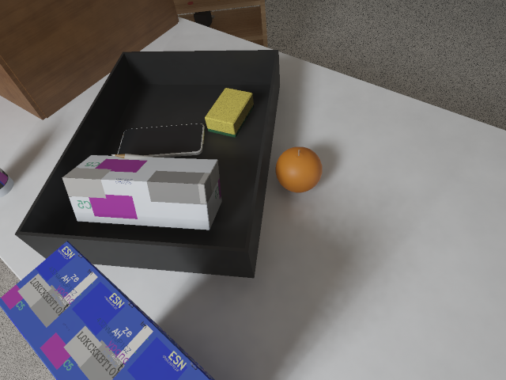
- the box at <145, 191> z distance from camera: 46 cm
- distance camera to the sponge at <229, 112>: 60 cm
- farther object (the spot at pixel <205, 264> | the spot at pixel <32, 370>): the spot at pixel <32, 370>
- depth reading for the phone at <164, 141>: 61 cm
- the spot at pixel <201, 261> range from camera: 44 cm
- dist the spot at pixel <205, 264> to the phone at <164, 141>: 26 cm
- measured depth of the spot at pixel <128, 244>: 43 cm
- estimated depth of the spot at pixel <159, 264>: 47 cm
